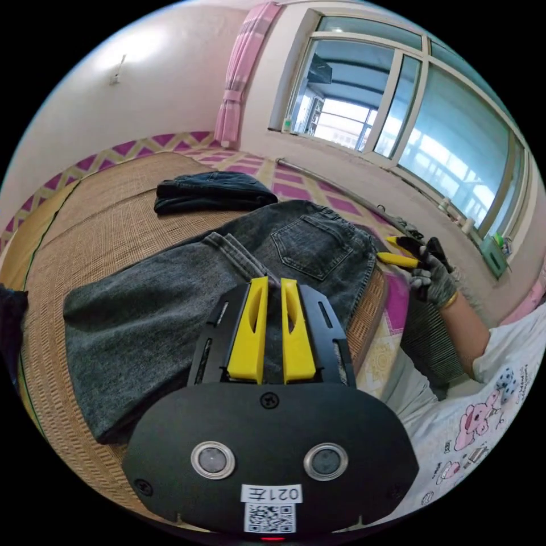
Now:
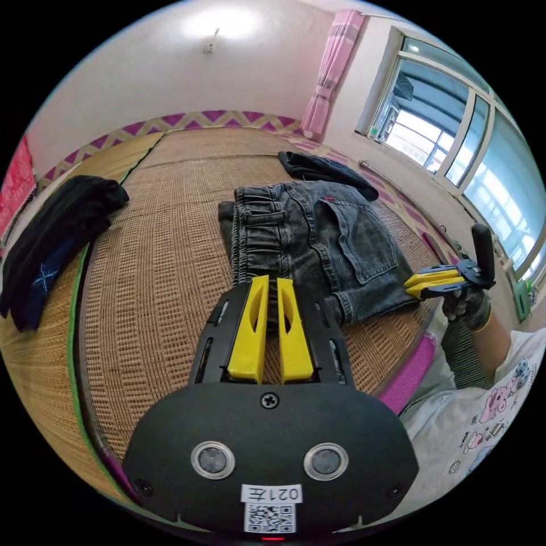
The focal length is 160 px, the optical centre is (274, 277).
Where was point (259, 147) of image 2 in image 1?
[151, 178]
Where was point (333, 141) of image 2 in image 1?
[248, 145]
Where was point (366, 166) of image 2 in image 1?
[284, 164]
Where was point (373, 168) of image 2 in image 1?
[291, 163]
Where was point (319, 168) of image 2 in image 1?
[189, 191]
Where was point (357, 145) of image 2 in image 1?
[273, 143]
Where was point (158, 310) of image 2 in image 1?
out of view
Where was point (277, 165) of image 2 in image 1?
[152, 200]
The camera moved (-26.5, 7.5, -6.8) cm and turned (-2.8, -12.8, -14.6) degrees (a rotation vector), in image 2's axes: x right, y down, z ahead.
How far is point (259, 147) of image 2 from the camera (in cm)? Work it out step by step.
Same point in image 1: (151, 178)
Lens distortion: too large to triangulate
Estimated depth ≈ 75.9 cm
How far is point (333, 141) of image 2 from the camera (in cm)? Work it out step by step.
Same point in image 1: (248, 145)
Lens distortion: too large to triangulate
Estimated depth ≈ 135.9 cm
